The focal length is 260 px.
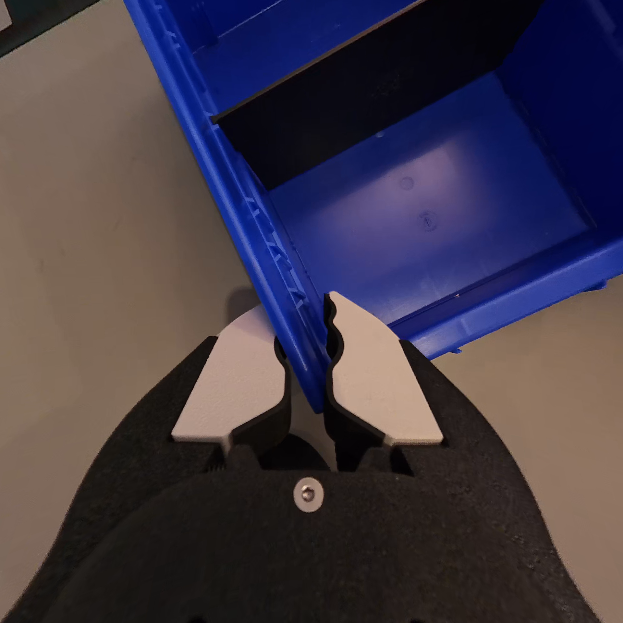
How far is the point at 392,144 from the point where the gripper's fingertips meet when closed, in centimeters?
13.5

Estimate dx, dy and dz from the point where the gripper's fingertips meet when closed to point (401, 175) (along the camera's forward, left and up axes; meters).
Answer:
(0.043, -0.065, 0.090)

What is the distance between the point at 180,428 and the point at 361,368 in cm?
5.3

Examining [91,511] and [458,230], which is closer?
[91,511]

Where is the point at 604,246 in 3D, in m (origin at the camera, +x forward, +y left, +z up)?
(0.134, -0.150, 0.033)

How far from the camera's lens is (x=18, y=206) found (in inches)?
8.76

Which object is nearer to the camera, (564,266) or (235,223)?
(235,223)

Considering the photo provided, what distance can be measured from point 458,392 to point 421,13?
6.42 inches

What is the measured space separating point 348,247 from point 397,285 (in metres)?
0.04

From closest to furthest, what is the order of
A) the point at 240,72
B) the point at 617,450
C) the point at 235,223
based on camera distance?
the point at 235,223
the point at 617,450
the point at 240,72

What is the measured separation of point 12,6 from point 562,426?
1.819ft

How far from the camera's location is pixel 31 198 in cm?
22.1

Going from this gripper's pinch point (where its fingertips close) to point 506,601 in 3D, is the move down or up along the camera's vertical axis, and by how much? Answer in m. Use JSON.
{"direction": "down", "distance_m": 0.050}

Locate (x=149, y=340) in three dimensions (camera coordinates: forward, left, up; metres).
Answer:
(0.205, 0.127, -0.023)

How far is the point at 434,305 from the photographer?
0.595 feet

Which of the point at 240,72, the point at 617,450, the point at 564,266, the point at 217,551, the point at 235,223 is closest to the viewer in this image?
the point at 217,551

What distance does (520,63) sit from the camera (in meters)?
0.17

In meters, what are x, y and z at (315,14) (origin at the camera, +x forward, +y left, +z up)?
(0.198, -0.003, 0.225)

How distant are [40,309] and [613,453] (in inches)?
16.91

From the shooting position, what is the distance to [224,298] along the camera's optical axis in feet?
0.66

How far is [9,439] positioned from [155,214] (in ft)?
0.72

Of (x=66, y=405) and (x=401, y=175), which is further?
(x=66, y=405)

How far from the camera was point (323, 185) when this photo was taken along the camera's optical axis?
19.2 cm

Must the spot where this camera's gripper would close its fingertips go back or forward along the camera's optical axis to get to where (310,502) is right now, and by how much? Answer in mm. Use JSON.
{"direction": "back", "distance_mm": 92}

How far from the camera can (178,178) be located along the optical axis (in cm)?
20.8

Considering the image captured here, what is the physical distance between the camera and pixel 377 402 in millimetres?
72

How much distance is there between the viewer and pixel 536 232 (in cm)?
17.7
